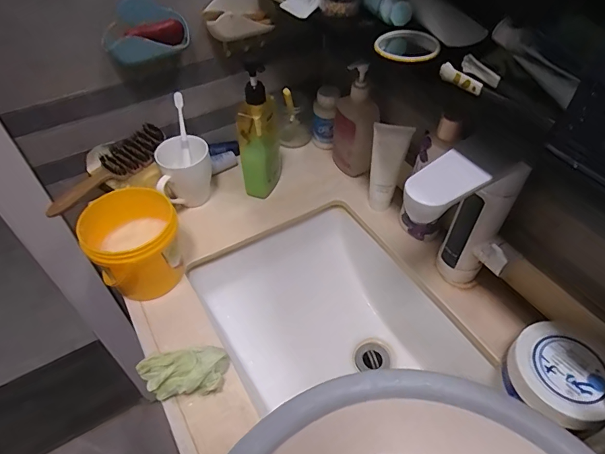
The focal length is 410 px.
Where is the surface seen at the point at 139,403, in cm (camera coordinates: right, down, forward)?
(-48.1, 52.3, 120.6)

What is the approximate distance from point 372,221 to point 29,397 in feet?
3.864

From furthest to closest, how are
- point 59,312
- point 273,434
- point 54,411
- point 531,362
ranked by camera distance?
point 59,312 > point 54,411 > point 531,362 > point 273,434

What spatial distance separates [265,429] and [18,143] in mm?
565

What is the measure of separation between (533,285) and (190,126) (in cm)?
60.2

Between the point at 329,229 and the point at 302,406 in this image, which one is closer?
the point at 302,406

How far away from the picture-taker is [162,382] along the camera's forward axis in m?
0.467

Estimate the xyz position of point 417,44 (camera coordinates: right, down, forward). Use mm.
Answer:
(143, -227, 508)

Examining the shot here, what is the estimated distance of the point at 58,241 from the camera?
2.564ft

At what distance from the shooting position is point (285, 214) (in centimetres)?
68.8

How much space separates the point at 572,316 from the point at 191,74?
2.148 ft

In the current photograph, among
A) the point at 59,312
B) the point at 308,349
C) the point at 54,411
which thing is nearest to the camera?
the point at 308,349

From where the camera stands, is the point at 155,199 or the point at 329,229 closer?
the point at 155,199

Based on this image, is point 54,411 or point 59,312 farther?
point 59,312

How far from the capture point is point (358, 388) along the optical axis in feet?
1.231

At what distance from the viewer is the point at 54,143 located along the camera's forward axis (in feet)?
2.139

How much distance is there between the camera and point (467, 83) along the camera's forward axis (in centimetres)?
39.0

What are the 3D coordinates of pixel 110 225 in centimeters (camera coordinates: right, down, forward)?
(-27.2, -0.2, 57.9)

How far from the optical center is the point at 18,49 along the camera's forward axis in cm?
61.7

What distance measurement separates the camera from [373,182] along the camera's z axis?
2.197 ft

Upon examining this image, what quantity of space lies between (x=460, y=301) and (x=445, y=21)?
1.264 feet

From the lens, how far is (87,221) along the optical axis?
0.552 meters

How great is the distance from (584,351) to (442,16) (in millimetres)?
434
